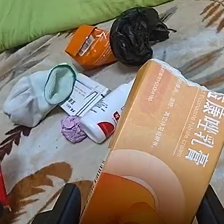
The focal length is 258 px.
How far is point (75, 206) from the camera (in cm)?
10.1
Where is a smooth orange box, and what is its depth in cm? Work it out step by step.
Pixel: (154, 168)
Opposite edges: (105, 158), (203, 196)
Span in the image = √((203 − 105)² + (196 − 158)²) = 105 px
Physical span ≈ 4.5 cm
Distance from the camera = focal length × physical span ÷ span in the image = 258 × 4.5 ÷ 105 = 11.1 cm
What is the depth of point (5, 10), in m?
0.544
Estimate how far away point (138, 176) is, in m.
0.105
